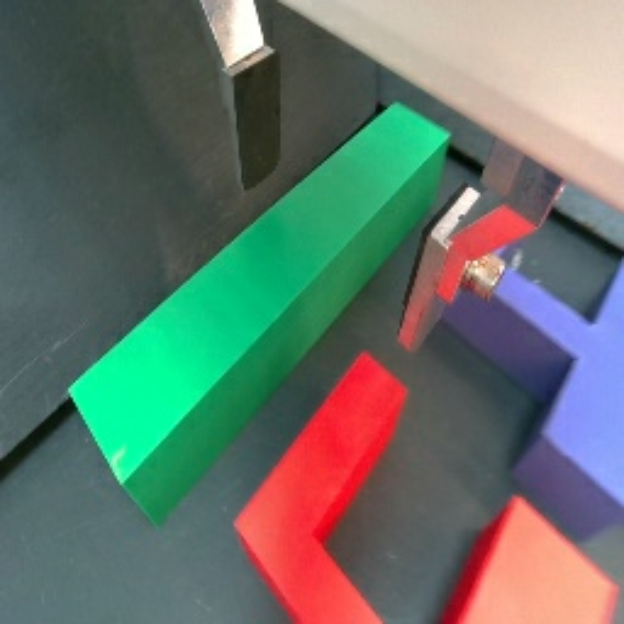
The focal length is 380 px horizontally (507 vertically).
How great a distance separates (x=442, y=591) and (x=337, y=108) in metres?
0.211

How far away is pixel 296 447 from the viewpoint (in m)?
0.129

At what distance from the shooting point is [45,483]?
15.3cm

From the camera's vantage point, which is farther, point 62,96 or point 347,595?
point 62,96

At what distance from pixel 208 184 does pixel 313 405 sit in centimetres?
10.1

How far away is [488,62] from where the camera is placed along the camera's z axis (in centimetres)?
5.9

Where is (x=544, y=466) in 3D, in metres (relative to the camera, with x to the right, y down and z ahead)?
(0.088, 0.042, 0.139)

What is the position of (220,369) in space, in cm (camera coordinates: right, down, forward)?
(-3.0, 1.5, 13.6)

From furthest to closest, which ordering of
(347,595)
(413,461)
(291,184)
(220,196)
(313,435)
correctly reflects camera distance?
(291,184) > (220,196) > (413,461) > (313,435) > (347,595)

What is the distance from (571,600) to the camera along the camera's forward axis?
10.9cm

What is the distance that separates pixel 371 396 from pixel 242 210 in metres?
0.111

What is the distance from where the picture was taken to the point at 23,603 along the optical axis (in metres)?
0.134

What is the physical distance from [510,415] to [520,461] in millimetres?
23

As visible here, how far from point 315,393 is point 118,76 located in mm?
141

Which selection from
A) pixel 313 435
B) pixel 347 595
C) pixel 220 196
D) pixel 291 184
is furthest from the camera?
pixel 291 184

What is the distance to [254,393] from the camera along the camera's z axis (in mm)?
160

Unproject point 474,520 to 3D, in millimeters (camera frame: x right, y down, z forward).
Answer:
(66, 60, 148)

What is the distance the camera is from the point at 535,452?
0.140m

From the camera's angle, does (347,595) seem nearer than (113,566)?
Yes

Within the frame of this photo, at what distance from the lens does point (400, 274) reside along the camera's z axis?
0.208 meters

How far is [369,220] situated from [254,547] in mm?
113

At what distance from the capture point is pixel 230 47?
131mm
